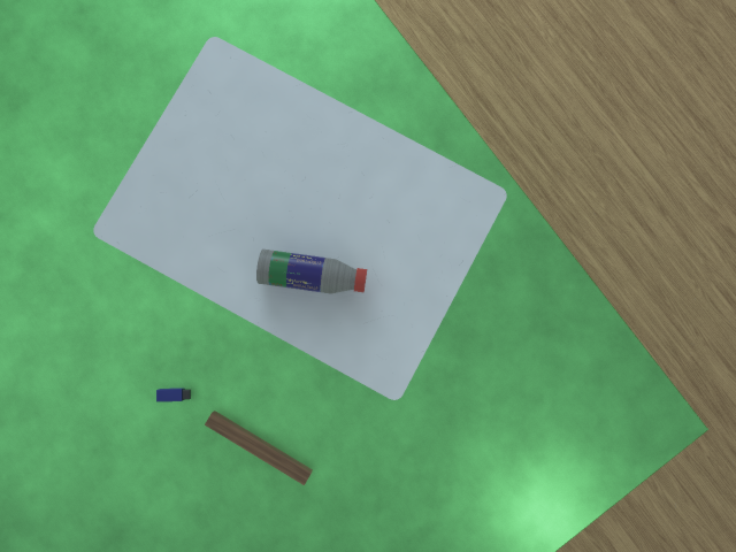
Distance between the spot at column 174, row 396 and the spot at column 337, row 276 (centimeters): 26
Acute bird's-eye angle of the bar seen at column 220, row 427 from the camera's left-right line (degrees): 30
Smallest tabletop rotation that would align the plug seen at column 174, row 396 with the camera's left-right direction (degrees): 2
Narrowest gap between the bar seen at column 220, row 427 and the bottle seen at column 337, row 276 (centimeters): 17
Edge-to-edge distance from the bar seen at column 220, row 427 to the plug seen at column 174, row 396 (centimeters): 3
